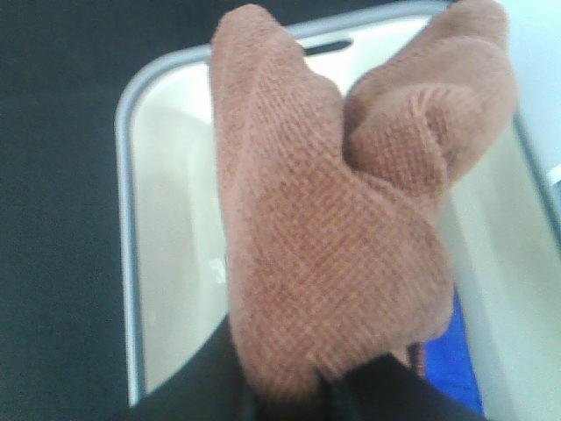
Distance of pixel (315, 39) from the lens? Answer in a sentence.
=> I'd say 34.3 centimeters.
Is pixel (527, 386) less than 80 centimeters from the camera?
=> yep
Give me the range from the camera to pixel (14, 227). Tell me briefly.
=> Somewhere near 49.8 centimeters.
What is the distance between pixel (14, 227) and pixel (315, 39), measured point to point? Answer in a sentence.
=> It comes to 39.4 centimeters.
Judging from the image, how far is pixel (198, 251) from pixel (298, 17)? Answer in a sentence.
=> I get 31.3 centimeters.
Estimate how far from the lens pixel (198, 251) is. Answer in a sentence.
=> I'd say 40.0 centimeters.
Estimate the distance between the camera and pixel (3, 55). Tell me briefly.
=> About 55.8 centimeters.
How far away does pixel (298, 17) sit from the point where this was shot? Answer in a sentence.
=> It's about 53.5 centimeters away.
